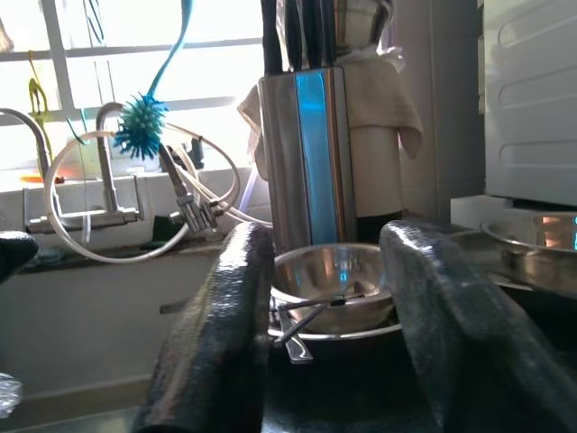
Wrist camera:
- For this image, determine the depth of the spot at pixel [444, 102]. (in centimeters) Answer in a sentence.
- The camera is separated from the spot at pixel [444, 102] by 71 centimeters.
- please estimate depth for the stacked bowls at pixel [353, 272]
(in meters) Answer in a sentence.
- The stacked bowls at pixel [353, 272] appears at a camera distance of 0.32 meters.
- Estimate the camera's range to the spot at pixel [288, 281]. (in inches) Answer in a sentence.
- From the viewpoint of this photo, the spot at pixel [288, 281] is 12 inches away.
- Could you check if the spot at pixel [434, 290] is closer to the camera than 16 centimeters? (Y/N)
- Y
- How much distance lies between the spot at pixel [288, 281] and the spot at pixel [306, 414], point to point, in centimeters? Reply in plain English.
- Straight-line distance, the spot at pixel [288, 281] to the spot at pixel [306, 414]: 13 centimeters.
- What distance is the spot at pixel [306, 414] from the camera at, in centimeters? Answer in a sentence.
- The spot at pixel [306, 414] has a depth from the camera of 19 centimeters.
